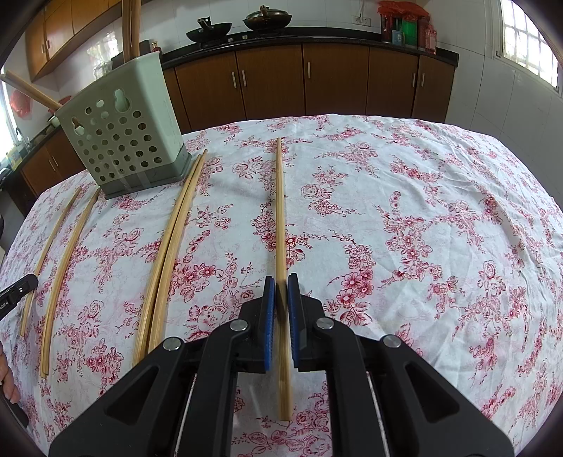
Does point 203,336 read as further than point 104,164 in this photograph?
No

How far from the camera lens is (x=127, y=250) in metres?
0.158

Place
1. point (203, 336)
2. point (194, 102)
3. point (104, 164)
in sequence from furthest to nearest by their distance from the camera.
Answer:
point (194, 102)
point (104, 164)
point (203, 336)

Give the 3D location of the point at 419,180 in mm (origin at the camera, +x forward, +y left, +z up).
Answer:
(191, -145, 51)

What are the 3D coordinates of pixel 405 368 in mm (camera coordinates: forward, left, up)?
(51, -40, -45)

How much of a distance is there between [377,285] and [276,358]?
7.5 cm

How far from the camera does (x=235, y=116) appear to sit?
1210mm

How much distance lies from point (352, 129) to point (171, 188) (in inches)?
9.60

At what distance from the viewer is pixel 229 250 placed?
0.496ft

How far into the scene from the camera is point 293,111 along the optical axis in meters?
1.222

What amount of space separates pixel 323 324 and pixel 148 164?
225 millimetres

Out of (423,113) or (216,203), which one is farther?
(423,113)

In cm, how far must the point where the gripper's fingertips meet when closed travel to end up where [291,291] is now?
3.0

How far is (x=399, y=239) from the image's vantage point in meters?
0.144

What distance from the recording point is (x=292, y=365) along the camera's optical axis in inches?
3.90

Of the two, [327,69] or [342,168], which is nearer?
[342,168]

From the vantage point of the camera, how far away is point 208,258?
5.81 inches

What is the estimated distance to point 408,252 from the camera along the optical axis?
0.136 m

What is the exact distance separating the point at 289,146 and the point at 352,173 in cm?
8.3

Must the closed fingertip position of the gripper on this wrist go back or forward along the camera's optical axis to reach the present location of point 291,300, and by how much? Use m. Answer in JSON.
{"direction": "back", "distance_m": 0.036}

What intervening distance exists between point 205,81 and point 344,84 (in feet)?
2.748

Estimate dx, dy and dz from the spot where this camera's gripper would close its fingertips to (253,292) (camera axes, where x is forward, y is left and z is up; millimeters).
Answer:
(0, 18, -3)

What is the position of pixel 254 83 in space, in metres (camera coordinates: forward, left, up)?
(1.060, 0.153, 0.847)

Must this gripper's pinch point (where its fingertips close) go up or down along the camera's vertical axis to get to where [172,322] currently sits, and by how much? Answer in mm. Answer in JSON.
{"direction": "down", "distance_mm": 24}

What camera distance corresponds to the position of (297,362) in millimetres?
64

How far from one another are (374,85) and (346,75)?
0.203 metres

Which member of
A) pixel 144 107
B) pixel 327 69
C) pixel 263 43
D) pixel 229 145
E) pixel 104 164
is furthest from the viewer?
pixel 327 69
